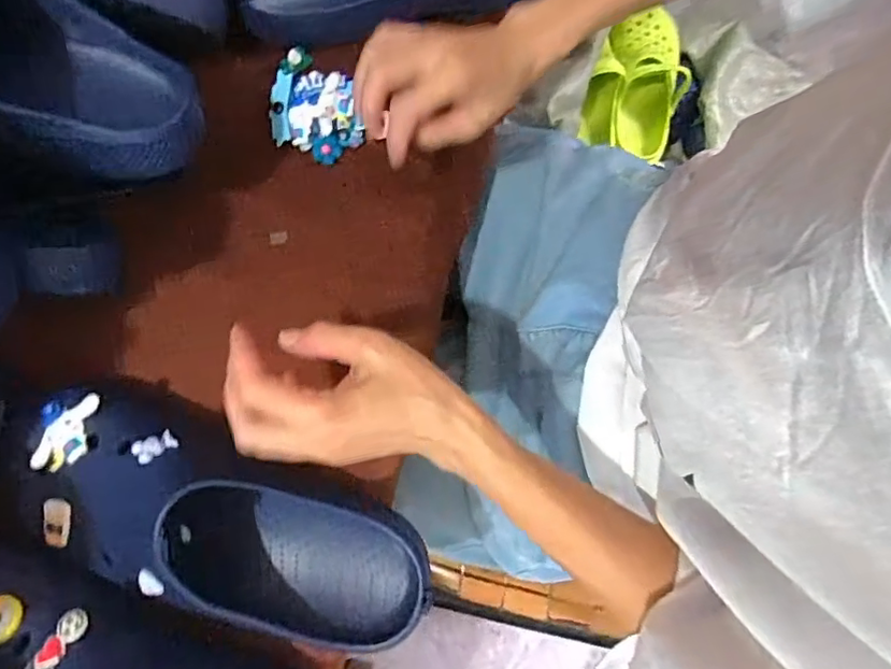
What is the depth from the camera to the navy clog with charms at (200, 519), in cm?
41.5
